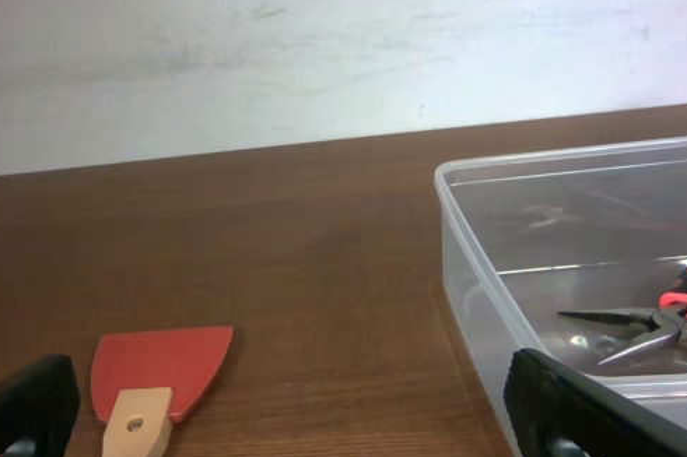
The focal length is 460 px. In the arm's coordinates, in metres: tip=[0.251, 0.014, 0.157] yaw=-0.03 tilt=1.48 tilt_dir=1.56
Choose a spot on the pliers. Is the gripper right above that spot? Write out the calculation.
Pliers: pixel (662, 319)
Going straight down, the gripper lands: below the picture
Offset right in the picture ≈ 0.217 m
Offset up in the picture ≈ 0.146 m
Picture right, in the arm's axes = (cos(yaw), sin(yaw)) = (cos(-0.03), sin(-0.03)) = (1.000, -0.030)
Picture up, in the arm's axes = (-sin(yaw), cos(yaw)) = (0.030, 1.000)
Move = offset right × picture right + offset up × picture up = 0.217 × (1.000, -0.030) + 0.146 × (0.030, 1.000) = (0.221, 0.139) m
New position = tip + move = (0.251, 0.014) + (0.221, 0.139) = (0.472, 0.153) m
Distance to move = √(0.221² + 0.139²) = 0.261 m
Lined up (within 0.02 m)? 0.261 ≥ 0.02, so no
